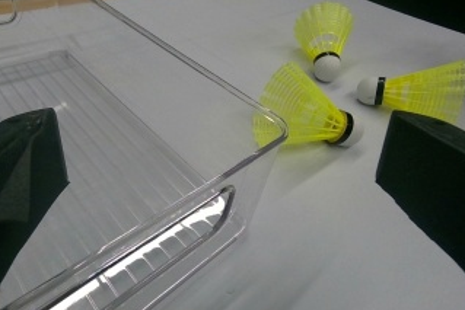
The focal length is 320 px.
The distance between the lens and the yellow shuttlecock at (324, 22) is 33.5 centimetres.
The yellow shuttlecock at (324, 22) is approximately 5.5 centimetres in width.
